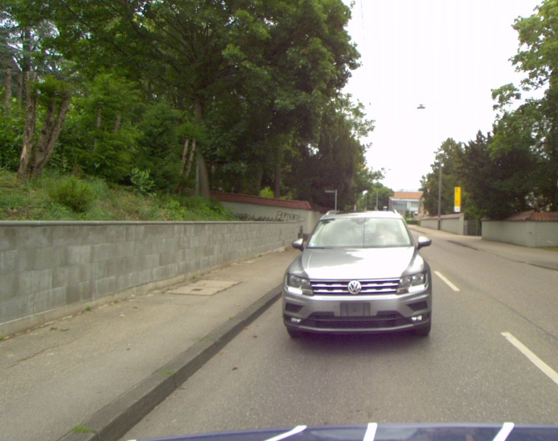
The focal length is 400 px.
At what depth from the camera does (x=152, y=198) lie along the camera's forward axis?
12.1 m

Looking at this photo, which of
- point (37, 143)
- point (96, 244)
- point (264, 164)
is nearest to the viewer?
point (96, 244)

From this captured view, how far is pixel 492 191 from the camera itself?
959 inches

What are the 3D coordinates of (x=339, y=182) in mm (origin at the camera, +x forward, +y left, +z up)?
(24468, -3899, 2335)

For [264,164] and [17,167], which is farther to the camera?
[264,164]

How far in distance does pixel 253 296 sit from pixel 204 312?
1.38 m

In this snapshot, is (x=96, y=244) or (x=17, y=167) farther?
(x=17, y=167)

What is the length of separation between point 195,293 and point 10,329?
11.4 feet

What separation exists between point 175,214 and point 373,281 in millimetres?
9794

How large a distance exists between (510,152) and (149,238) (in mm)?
20989

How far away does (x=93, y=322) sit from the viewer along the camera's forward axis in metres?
6.30

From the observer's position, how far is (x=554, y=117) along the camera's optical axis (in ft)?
63.4

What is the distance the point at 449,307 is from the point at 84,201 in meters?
6.86

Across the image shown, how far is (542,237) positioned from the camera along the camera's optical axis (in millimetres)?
19310

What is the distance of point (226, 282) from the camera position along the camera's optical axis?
9730 millimetres

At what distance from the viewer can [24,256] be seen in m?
5.30

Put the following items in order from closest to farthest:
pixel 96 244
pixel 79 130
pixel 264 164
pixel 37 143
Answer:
1. pixel 96 244
2. pixel 37 143
3. pixel 79 130
4. pixel 264 164

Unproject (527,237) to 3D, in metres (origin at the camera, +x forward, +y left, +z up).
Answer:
(19.58, -13.61, -0.91)

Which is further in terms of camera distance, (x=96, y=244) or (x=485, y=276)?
(x=485, y=276)

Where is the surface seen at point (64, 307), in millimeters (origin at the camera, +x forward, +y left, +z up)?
(5873, 2566, -1100)

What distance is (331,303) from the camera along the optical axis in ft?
14.4

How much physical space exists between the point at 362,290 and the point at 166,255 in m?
4.92

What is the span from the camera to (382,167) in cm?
3702
